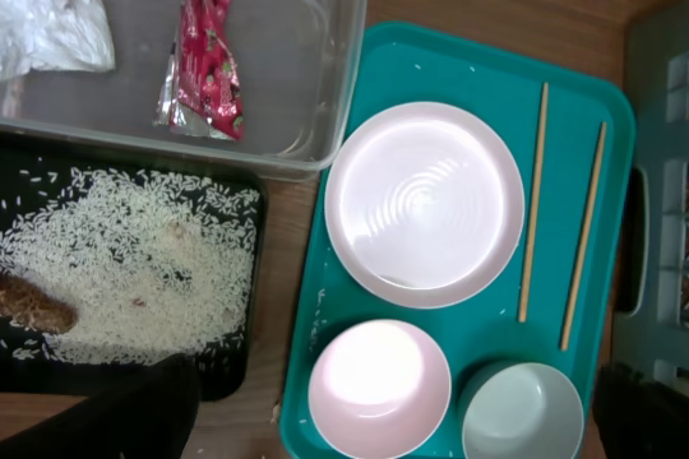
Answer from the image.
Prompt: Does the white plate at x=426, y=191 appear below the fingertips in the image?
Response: No

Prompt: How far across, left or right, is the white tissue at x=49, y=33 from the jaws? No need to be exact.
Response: Left 254 mm

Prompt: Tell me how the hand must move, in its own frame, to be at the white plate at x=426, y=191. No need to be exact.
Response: Right 26 mm / down 66 mm / forward 296 mm

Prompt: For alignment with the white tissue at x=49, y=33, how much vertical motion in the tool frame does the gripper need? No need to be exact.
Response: Up 70 mm

